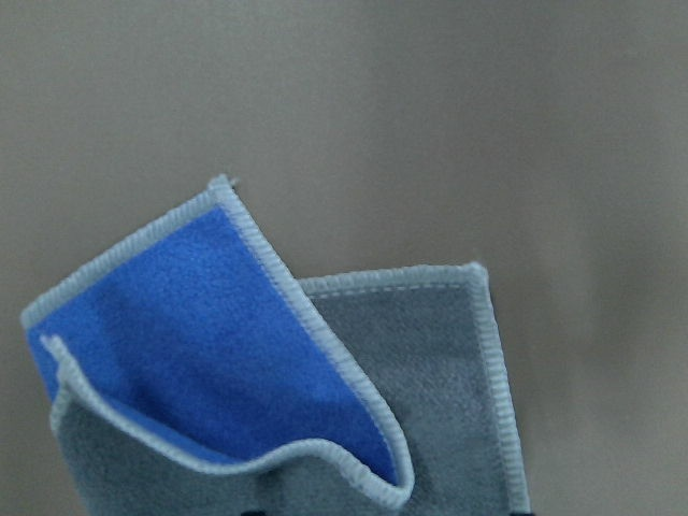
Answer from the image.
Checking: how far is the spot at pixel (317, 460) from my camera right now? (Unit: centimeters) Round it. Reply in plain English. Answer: Estimated at 15 centimetres.
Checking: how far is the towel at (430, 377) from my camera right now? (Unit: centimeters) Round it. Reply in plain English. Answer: Estimated at 15 centimetres.
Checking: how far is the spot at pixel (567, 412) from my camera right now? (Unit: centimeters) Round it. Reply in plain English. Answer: Estimated at 16 centimetres.
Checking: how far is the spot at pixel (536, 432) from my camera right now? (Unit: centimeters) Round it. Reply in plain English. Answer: Estimated at 16 centimetres.
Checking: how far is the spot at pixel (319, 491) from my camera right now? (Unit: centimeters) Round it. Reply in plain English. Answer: Estimated at 14 centimetres.
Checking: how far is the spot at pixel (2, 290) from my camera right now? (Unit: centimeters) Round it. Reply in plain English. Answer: Estimated at 18 centimetres.
